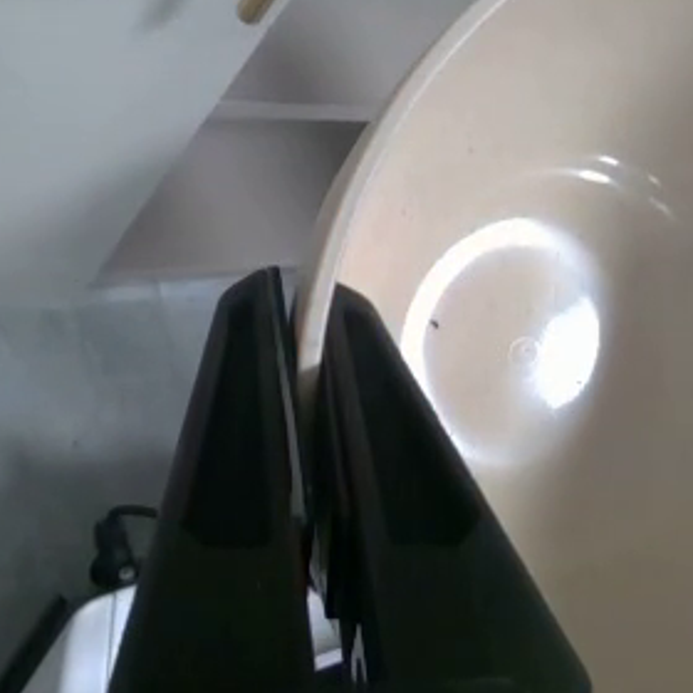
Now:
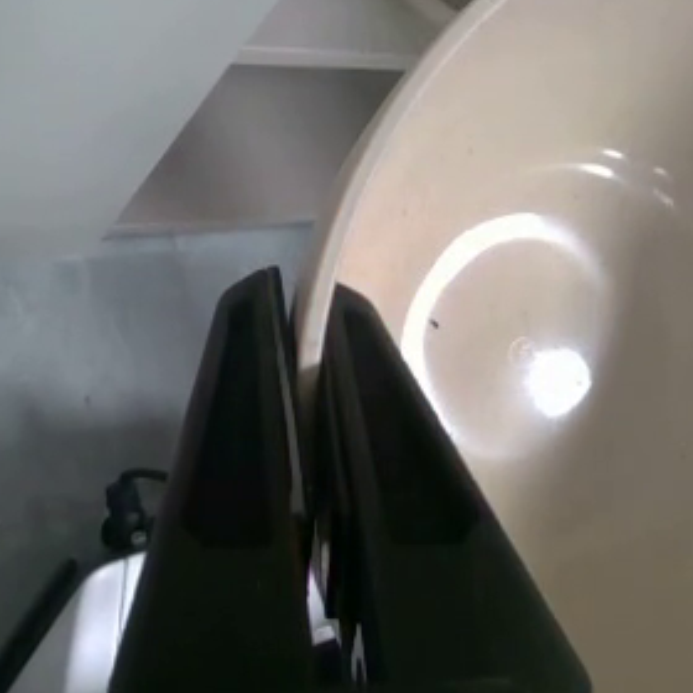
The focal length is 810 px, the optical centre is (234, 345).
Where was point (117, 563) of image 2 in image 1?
[106, 596]
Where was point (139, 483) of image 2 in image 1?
[127, 520]
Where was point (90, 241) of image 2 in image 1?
[76, 288]
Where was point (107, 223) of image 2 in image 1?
[92, 270]
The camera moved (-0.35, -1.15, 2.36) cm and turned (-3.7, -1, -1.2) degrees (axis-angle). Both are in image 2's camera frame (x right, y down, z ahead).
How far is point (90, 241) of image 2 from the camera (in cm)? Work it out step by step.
Same point in image 1: (76, 288)
Lens distortion: small
Without the rotation = (76, 288) rotated by (3.7, 1, 1.2) degrees = (91, 232)
Parallax in y = 232 - 241 = -9 px, too small to triangulate
Depth by eye ≈ 69.5 cm
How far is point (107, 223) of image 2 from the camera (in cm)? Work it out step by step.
Same point in image 1: (92, 270)
Lens distortion: small
Without the rotation = (92, 270) rotated by (3.7, 1, 1.2) degrees = (108, 214)
Parallax in y = 214 - 223 = -9 px, too small to triangulate
Depth by eye ≈ 65.8 cm
